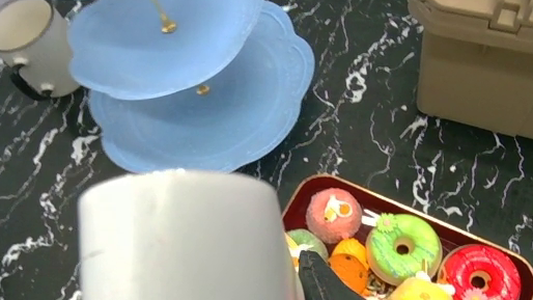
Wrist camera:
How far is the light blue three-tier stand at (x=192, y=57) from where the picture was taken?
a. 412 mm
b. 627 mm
a
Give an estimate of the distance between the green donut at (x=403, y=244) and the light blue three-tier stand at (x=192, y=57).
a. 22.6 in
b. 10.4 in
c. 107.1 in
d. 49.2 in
b
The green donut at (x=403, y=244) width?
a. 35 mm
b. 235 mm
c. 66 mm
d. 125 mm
c
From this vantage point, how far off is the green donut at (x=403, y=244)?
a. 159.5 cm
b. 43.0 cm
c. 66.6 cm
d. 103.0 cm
b
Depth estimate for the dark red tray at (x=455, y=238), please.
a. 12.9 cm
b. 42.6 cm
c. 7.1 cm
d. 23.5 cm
b
